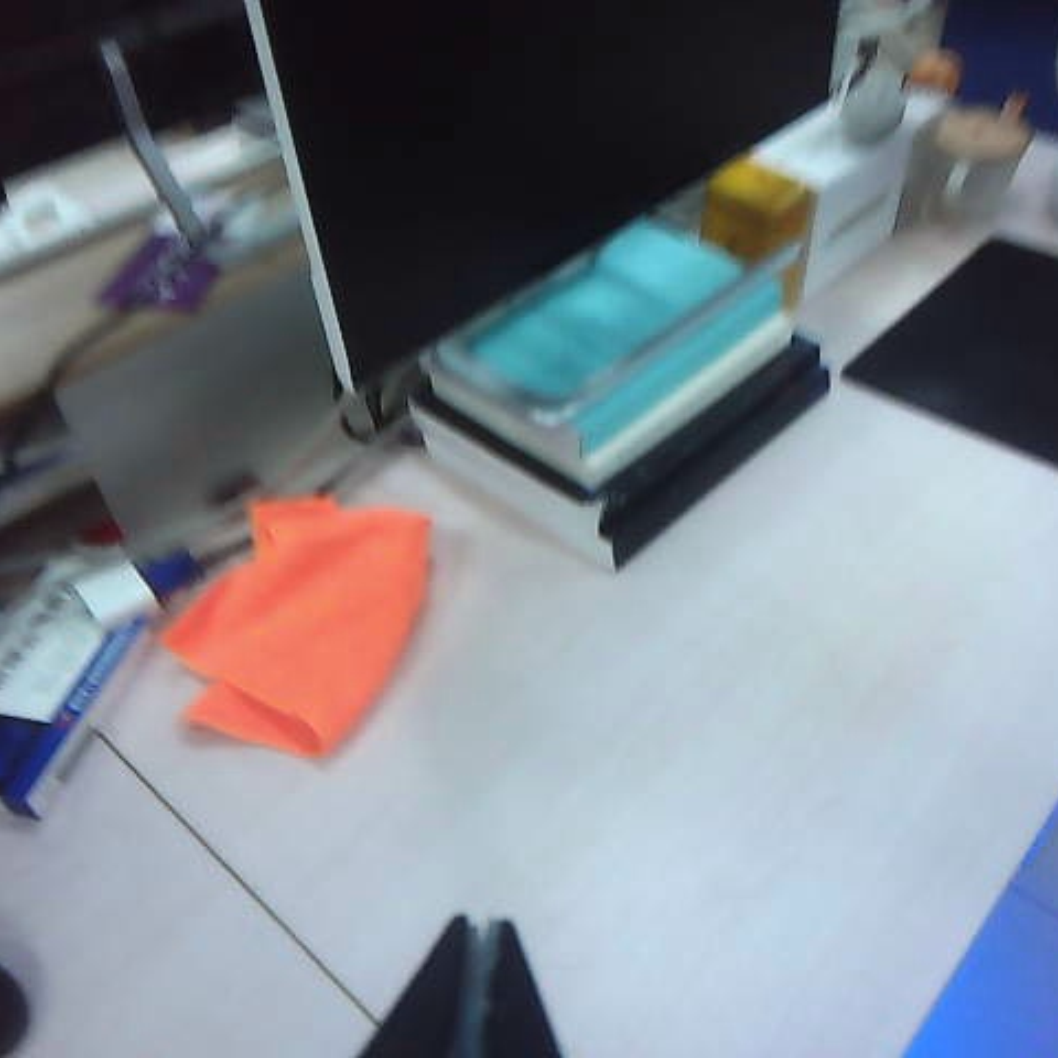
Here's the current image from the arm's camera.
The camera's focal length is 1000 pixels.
width check, the orange cloth vs 100 mm: is it wider
(Y/N)
Y

what depth is the dark monitor at <468, 142> at
575 mm

How far away does the orange cloth sit from the point where this was shot?
675 mm

